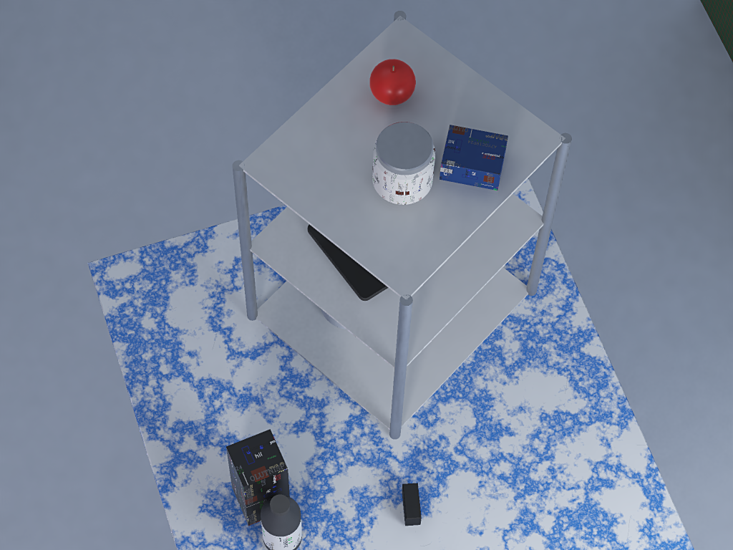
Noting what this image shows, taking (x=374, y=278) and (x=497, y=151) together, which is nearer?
(x=497, y=151)

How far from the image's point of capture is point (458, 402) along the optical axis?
2.94 m

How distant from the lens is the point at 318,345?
2.97 meters

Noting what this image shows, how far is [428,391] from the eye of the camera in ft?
9.64

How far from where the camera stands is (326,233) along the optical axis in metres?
2.51

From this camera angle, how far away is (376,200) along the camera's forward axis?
2533mm

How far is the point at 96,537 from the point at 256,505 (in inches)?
31.40

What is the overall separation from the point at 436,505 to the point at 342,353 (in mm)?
304

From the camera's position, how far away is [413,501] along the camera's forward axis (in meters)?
2.82

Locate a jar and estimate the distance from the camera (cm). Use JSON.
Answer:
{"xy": [403, 163], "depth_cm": 244.9}

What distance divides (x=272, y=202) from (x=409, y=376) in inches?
37.75

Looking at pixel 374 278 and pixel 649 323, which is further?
pixel 649 323

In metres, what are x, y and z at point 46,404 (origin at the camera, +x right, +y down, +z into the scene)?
(-0.645, 0.261, 3.591)

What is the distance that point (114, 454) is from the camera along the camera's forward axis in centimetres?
354.5

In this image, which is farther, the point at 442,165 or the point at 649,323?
the point at 649,323

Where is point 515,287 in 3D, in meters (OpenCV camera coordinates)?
(0.254, 0.021, 3.027)

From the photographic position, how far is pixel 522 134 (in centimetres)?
258.6

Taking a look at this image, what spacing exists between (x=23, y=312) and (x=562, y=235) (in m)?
1.14
